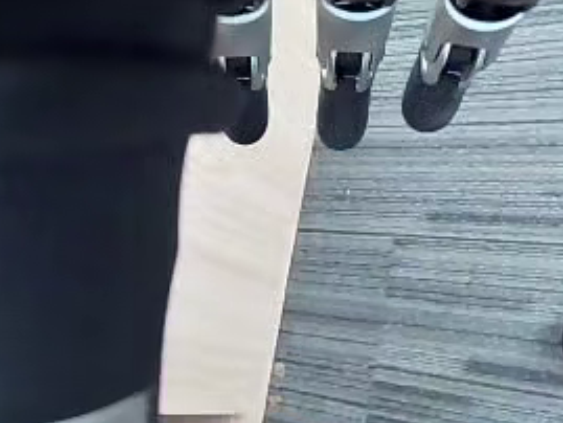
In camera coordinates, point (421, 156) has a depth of 66.0cm.
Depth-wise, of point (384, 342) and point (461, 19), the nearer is point (461, 19).
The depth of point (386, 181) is 67.3cm.
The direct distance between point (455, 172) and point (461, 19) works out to 52.3cm.
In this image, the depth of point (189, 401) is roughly 58.3cm.
